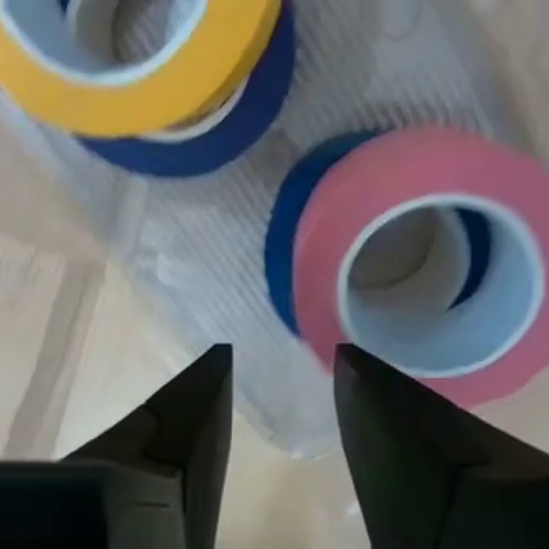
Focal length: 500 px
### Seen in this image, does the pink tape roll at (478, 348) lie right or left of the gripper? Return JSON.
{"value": "right"}

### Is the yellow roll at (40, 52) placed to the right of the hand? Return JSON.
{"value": false}

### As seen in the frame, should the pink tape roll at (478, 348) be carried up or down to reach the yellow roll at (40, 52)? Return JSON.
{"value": "up"}

